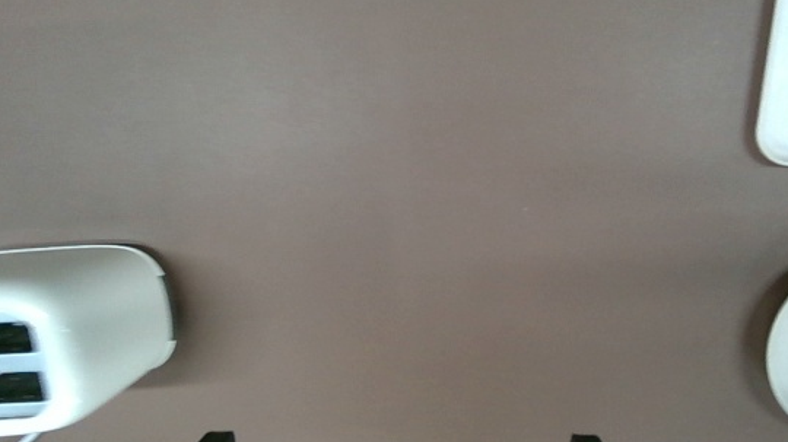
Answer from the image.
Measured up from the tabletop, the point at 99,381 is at 13 cm.
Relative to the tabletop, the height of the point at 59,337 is 16 cm.
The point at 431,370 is 0 cm above the tabletop.
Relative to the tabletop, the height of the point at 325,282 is 0 cm.
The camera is 56 cm above the tabletop.
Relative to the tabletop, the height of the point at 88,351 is 14 cm.
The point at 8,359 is 14 cm above the tabletop.
